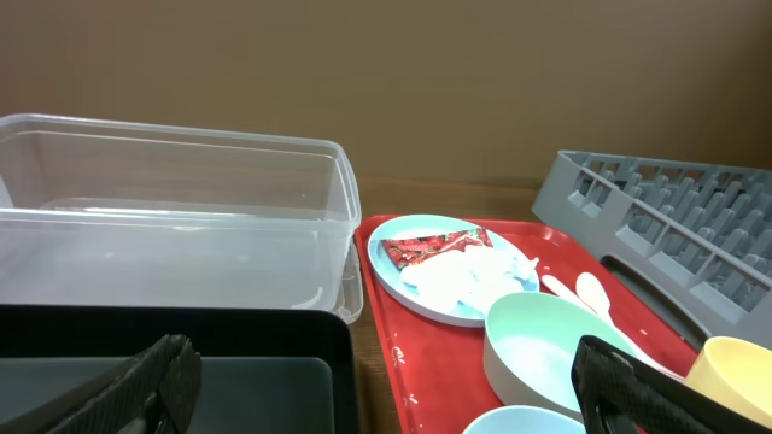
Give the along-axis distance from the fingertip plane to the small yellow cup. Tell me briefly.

About 0.12 m, forward only.

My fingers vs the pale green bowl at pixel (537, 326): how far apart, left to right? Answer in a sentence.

My estimate is 0.13 m right.

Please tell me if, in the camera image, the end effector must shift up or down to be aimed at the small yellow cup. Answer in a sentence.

Move down in the image.

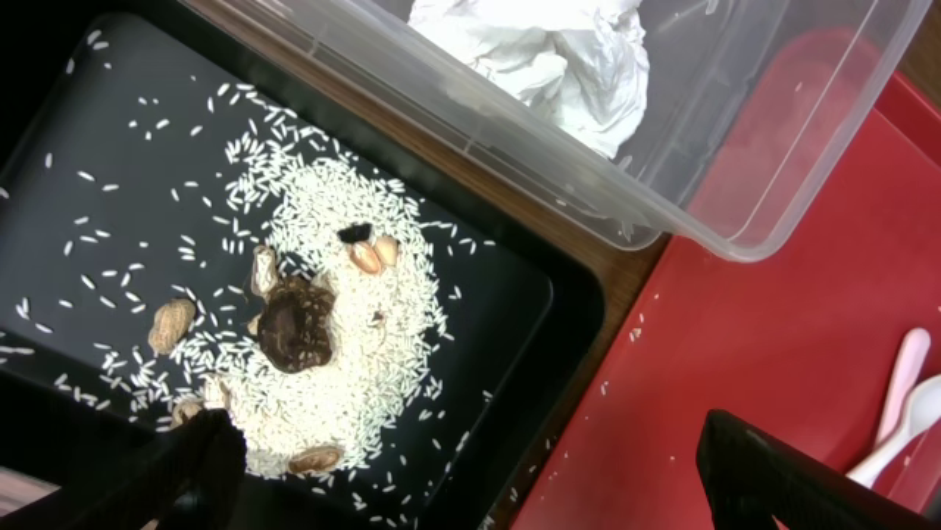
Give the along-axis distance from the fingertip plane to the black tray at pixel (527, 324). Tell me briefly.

About 0.15 m, forward only.

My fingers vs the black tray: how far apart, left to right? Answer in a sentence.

My estimate is 0.03 m right.

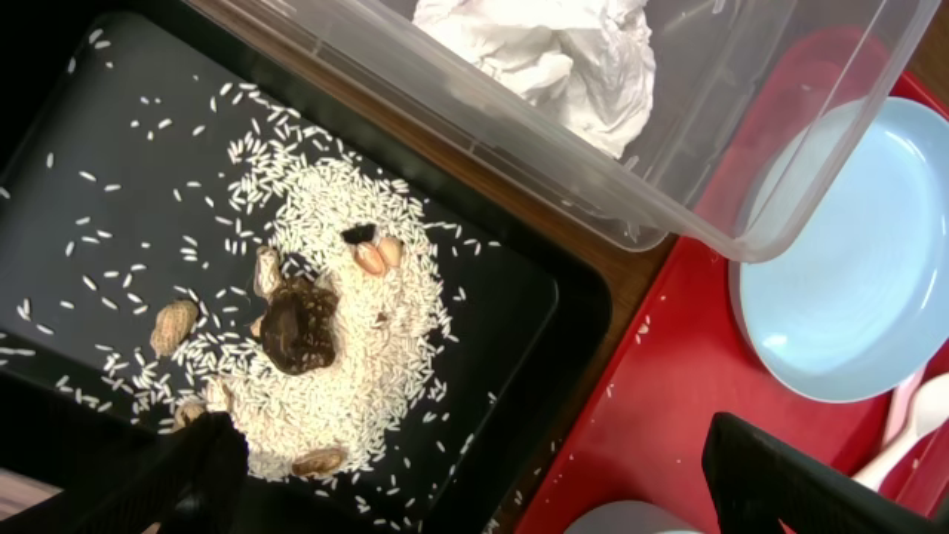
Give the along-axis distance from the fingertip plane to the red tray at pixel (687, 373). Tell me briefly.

About 0.16 m, forward only.

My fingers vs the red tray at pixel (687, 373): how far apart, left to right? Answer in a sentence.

My estimate is 0.13 m right.

